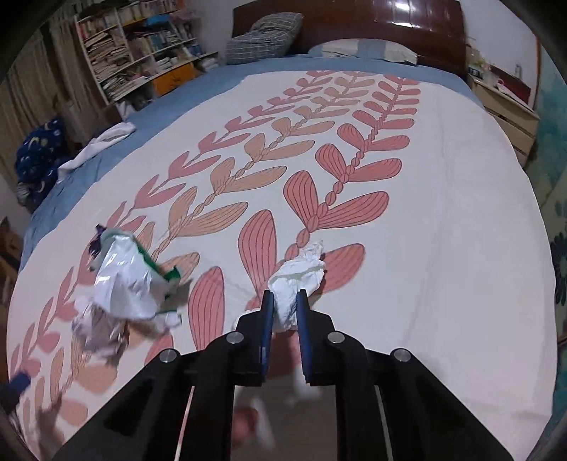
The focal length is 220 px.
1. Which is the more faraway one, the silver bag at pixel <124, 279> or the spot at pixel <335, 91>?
the spot at pixel <335, 91>
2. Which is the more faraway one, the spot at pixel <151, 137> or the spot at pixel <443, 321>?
the spot at pixel <151, 137>
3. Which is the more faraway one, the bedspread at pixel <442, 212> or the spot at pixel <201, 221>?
the spot at pixel <201, 221>
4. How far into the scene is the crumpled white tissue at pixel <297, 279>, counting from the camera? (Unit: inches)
approx. 4.9 inches
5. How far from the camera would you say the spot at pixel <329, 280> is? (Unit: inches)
approx. 4.9 inches
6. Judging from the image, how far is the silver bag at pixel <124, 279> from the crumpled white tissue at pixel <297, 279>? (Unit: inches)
approx. 4.2 inches
